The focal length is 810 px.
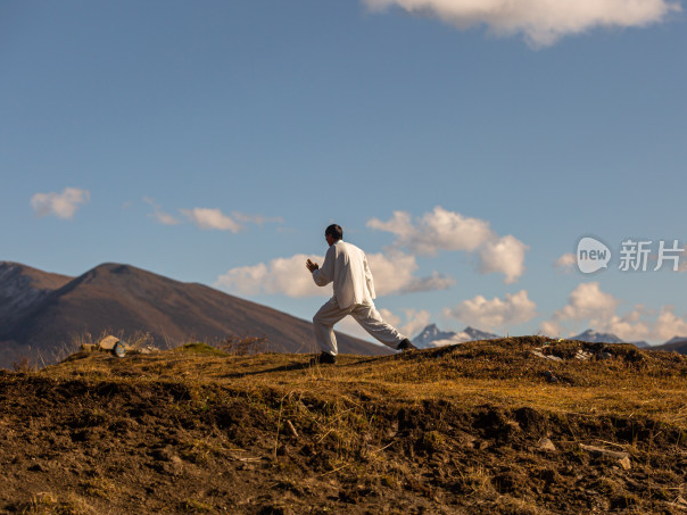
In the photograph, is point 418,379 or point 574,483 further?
point 418,379

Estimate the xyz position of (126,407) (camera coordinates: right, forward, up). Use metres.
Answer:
(-1.89, 7.17, -1.32)

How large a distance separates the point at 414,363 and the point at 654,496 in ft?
23.1

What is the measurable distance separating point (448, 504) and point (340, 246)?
25.6 ft

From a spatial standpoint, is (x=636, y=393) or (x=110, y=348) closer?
(x=636, y=393)

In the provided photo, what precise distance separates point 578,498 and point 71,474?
3.87 meters

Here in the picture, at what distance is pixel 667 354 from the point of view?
46.4 ft

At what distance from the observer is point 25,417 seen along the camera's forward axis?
686 centimetres

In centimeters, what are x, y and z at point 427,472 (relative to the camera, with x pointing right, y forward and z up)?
(69, 663, -177)

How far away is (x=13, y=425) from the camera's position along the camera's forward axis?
6.70 meters

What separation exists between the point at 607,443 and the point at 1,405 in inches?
213

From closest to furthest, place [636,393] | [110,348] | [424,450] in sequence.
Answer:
[424,450] → [636,393] → [110,348]

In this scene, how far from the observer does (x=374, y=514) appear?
5.79 metres

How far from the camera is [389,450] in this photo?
6.97 m

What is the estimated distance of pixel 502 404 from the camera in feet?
27.0

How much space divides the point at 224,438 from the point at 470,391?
371 cm

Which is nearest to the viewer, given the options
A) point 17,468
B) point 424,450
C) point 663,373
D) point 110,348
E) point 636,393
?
point 17,468

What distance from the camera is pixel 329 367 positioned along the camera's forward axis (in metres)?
13.1

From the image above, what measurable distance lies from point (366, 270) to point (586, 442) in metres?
6.89

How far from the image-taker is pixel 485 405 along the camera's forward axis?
8.03 m

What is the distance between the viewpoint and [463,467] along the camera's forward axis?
22.1ft

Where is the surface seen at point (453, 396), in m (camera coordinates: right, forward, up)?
(1.20, 8.78, -1.51)

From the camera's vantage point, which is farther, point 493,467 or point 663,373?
point 663,373
